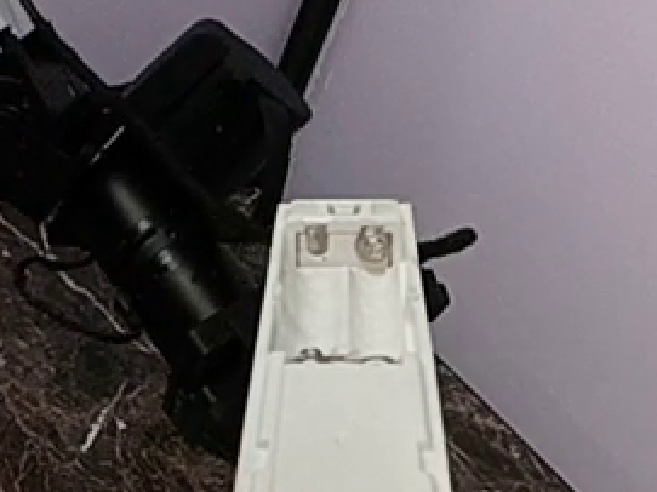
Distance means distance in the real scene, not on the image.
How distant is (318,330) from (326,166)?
83.7 cm

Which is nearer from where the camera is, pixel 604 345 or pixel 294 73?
pixel 604 345

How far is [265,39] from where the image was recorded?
95.4 centimetres

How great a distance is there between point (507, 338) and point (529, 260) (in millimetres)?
77

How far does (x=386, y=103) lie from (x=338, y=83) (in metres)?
0.09

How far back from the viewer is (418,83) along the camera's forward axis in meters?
0.86

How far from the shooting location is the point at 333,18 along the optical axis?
0.96 metres

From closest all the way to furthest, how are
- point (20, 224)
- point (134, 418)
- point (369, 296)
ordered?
point (369, 296) < point (134, 418) < point (20, 224)

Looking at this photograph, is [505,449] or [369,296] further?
[505,449]

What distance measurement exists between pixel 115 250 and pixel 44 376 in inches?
8.88

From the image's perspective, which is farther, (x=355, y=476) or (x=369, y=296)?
(x=369, y=296)

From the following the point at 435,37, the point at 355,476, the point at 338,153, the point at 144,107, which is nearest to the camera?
the point at 355,476

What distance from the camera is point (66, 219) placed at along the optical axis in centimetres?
37.1

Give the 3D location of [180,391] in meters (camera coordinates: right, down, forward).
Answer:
(-0.067, 0.065, 0.366)

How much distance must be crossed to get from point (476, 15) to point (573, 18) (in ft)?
0.38

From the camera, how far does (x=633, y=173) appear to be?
2.215 ft

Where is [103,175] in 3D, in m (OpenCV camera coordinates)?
(-0.102, -0.033, 0.367)

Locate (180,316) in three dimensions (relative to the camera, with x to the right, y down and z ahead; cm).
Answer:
(-6.5, 3.0, 36.2)

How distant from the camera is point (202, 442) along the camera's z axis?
37.0 centimetres

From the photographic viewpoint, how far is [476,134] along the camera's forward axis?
80.1 cm

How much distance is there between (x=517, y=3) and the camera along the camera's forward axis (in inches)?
30.14

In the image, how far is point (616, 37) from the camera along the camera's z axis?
685 millimetres

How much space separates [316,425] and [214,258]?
26.8cm
